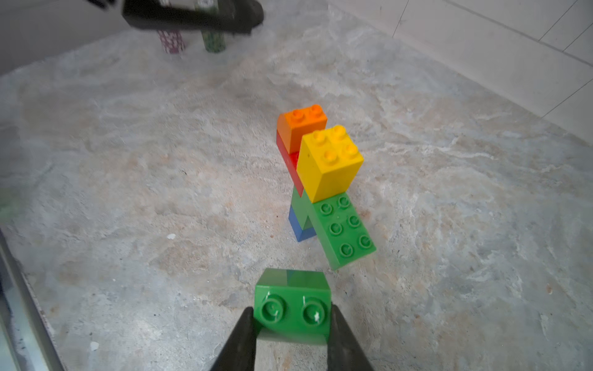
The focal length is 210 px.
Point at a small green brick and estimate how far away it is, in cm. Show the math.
Position in the image: (293, 294)
Opposite edges: (254, 303), (330, 309)
Size in the image = √((330 - 254)² + (309 - 303)²) = 76 px
True size ≈ 3.2 cm
Distance = focal length × true size / size in the image = 210 × 3.2 / 76 = 8.8 cm
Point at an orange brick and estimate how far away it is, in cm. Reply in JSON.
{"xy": [299, 122], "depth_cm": 16.2}
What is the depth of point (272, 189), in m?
0.284
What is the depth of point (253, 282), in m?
0.230
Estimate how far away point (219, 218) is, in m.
0.262
